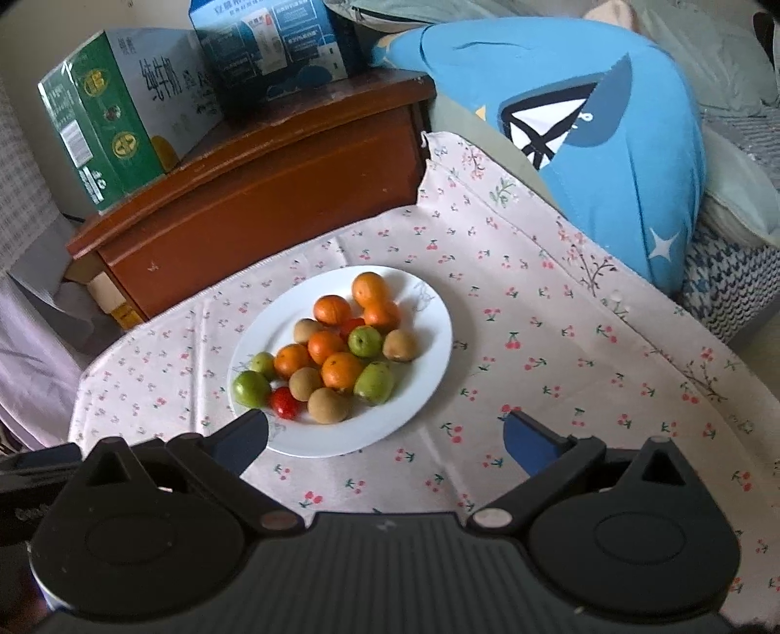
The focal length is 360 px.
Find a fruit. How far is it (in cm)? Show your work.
Position in the image: (329, 408)
Opposite edges: (309, 398), (346, 417)
Size in pixels = sqrt((346 - 309)**2 + (417 - 398)**2) = 42 px
Real size ~ 3.1 cm
Depth = focal length * real size / size in pixels = 360 * 3.1 / 42 = 26.6 cm
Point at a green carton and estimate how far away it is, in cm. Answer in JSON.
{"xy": [131, 102], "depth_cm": 25.4}
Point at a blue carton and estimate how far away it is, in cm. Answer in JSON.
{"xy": [266, 49], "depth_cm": 43.7}
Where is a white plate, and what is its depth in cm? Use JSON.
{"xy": [304, 439], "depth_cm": 25.9}
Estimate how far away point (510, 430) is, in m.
0.119
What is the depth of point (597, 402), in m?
0.225
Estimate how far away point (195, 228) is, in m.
0.390
